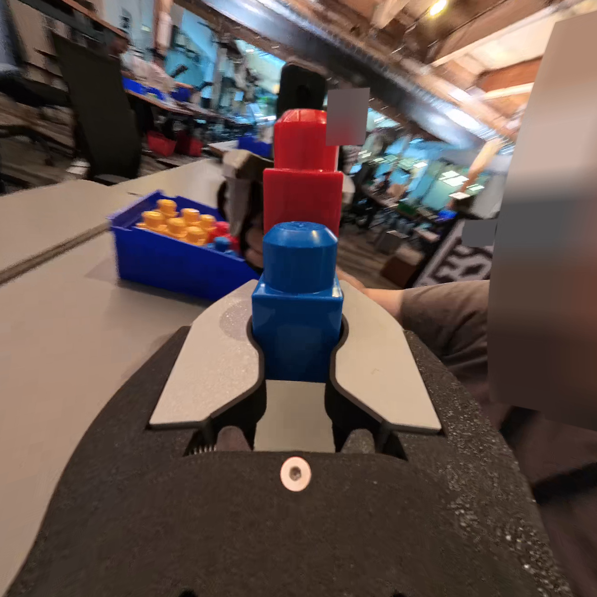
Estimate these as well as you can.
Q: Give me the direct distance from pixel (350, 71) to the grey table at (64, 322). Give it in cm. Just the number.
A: 629.9
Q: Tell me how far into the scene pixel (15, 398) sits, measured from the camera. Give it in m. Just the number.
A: 0.229
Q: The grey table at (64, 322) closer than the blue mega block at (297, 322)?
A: no
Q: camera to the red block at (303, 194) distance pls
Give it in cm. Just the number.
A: 9.9
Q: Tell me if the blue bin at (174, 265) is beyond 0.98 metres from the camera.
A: no
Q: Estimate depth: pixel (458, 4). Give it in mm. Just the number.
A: 3482
